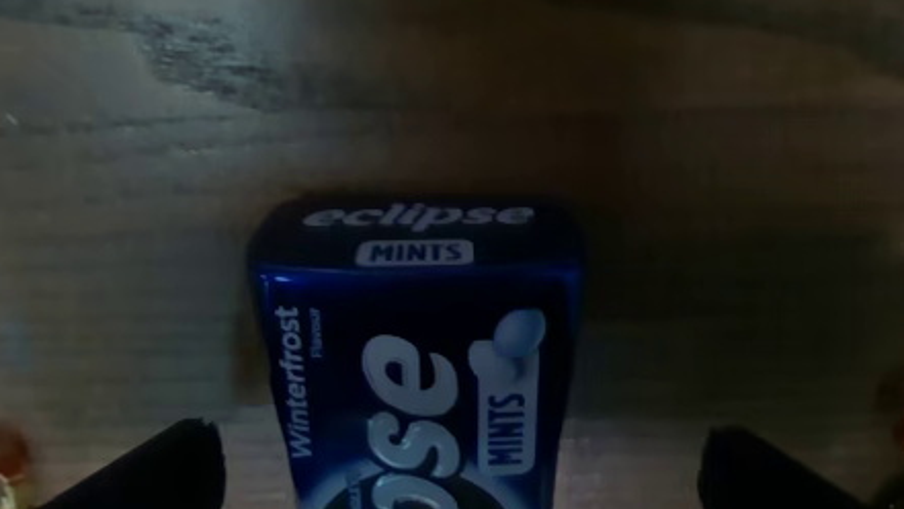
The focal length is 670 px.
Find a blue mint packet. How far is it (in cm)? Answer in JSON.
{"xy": [417, 290], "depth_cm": 7.3}
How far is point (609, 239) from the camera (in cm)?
9.7
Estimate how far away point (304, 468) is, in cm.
8.2
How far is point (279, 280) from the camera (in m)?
0.074
